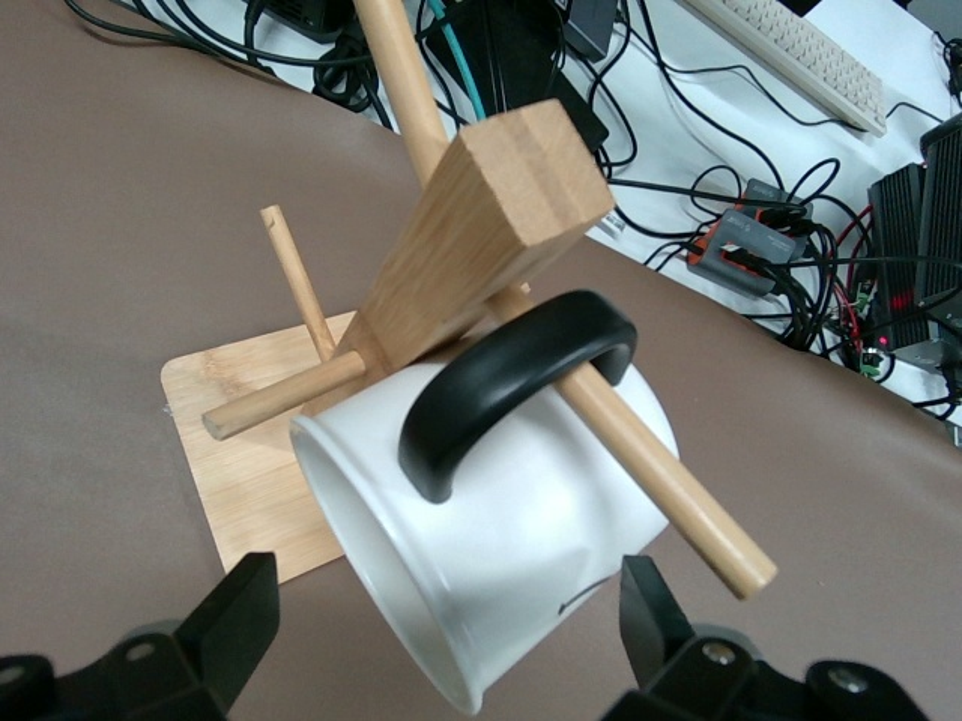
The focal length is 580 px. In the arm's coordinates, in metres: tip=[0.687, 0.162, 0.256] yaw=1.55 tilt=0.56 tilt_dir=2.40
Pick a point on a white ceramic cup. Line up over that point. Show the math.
White ceramic cup: pixel (472, 577)
Going straight down, the gripper lands at: (449, 586)
Error right in the picture ≈ -0.007 m (as if seen from straight overhead; perspective puts the point's pixel right of the landing spot)
Error up in the picture ≈ 0.004 m
Picture right, in the arm's axes = (cos(yaw), sin(yaw)) = (cos(1.55), sin(1.55)) = (0.021, 1.000)
Picture up, in the arm's axes = (-sin(yaw), cos(yaw)) = (-1.000, 0.021)
Move = error right · picture right + error up · picture up = -0.007 · (0.021, 1.000) + 0.004 · (-1.000, 0.021) = (-0.004, -0.007) m
Target = tip + move = (0.687, 0.162) + (-0.004, -0.007) = (0.683, 0.155) m
Distance to move = √((-0.004)² + (-0.007)²) = 0.008 m
Lined up to begin with (within 0.02 m)? 0.008 < 0.02, so yes
